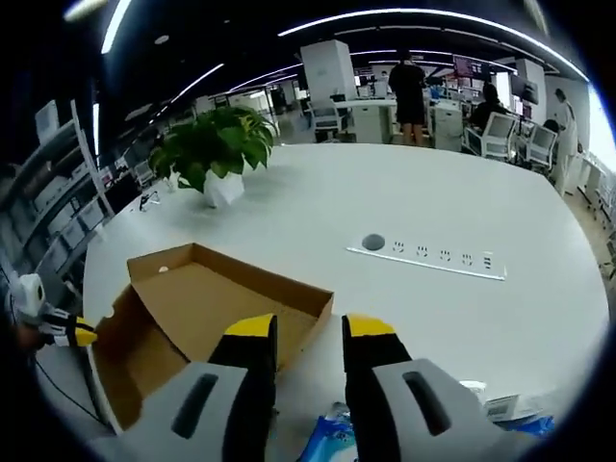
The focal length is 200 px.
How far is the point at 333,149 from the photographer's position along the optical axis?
792 mm

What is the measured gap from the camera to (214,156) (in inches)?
17.54

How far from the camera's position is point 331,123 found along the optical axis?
9.272 ft

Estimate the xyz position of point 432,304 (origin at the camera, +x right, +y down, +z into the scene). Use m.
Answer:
(0.165, 0.103, 0.220)

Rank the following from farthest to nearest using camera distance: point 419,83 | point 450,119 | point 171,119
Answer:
point 171,119 → point 450,119 → point 419,83

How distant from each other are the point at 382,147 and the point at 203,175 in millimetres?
647

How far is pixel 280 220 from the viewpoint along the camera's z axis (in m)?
0.45

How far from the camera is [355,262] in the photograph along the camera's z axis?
312 mm

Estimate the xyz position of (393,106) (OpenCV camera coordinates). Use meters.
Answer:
(1.227, -1.767, 2.394)

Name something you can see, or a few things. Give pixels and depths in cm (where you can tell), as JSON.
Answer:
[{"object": "power strip", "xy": [429, 259], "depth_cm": 27.9}, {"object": "blue wipes pack", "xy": [337, 446]}]

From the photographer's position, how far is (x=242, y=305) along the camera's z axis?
257 millimetres

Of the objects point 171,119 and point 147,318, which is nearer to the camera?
point 147,318

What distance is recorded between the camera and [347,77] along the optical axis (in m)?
4.15

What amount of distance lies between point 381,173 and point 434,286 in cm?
38.2

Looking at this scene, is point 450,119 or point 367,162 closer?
point 367,162

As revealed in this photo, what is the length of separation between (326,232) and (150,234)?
61.7 cm

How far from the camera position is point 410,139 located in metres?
2.18

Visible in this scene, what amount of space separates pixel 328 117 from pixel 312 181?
271.8 centimetres
